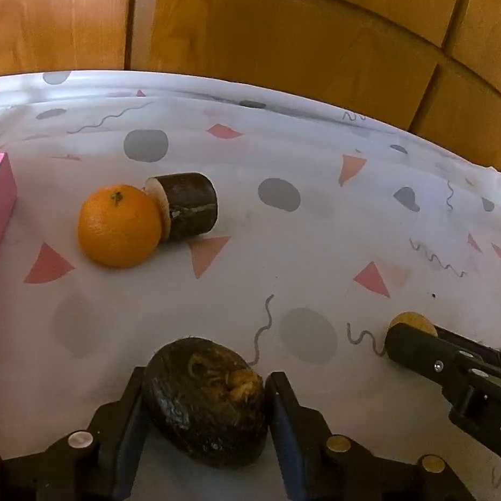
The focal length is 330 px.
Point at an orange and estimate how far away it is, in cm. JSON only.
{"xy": [120, 229], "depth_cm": 13.6}
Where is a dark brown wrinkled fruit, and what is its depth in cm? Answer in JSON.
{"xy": [203, 396], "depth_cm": 9.5}
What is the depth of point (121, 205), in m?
0.14
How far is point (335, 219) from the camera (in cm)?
21.5
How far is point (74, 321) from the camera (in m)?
0.13
